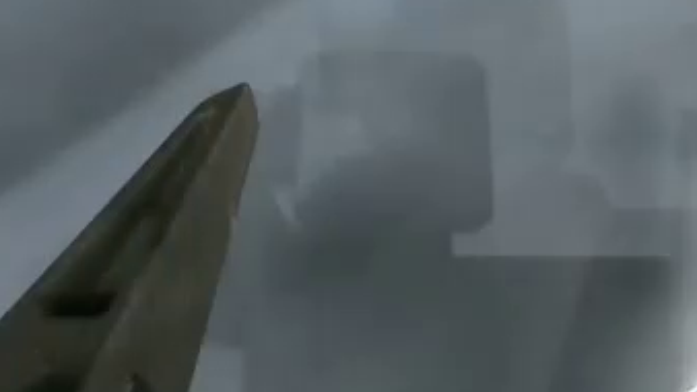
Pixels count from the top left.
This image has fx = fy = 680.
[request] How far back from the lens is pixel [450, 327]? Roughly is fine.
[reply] 15 cm
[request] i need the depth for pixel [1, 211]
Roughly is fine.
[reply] 18 cm
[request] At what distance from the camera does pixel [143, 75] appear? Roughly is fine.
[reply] 19 cm
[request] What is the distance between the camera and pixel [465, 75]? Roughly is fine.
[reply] 17 cm
